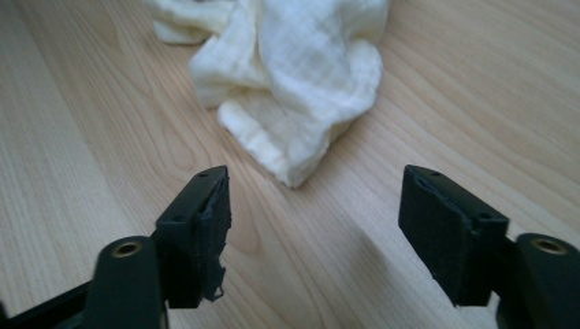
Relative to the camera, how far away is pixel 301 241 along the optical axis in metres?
0.120

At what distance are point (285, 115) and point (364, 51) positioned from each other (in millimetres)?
49

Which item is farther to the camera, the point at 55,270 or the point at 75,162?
the point at 75,162

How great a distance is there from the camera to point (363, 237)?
4.77 inches

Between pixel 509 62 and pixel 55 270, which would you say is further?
pixel 509 62

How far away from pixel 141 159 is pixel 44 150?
0.049m

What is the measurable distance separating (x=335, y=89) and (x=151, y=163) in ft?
0.297

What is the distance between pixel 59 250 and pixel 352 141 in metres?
0.134

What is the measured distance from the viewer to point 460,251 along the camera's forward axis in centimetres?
6.6

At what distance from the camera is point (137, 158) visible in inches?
5.50

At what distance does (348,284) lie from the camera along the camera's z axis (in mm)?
112

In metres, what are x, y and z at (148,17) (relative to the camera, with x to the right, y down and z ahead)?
(-0.093, -0.096, 0.194)

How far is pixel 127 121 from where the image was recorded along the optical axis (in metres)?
0.151

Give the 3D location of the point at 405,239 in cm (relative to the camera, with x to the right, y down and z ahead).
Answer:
(4.7, 3.0, 12.1)

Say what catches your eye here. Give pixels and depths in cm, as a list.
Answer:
- cloth (301,62): 12.4 cm

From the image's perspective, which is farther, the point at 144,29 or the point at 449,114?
the point at 144,29

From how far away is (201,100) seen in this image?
0.154 m

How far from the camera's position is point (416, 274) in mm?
114
